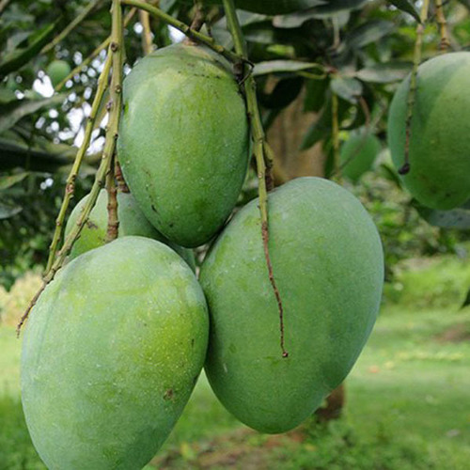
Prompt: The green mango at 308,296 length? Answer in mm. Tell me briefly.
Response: About 132 millimetres.

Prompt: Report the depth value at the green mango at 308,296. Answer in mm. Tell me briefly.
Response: The green mango at 308,296 sits about 565 millimetres away.

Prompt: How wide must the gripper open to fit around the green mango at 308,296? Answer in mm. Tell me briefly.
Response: I'd estimate 92 millimetres.

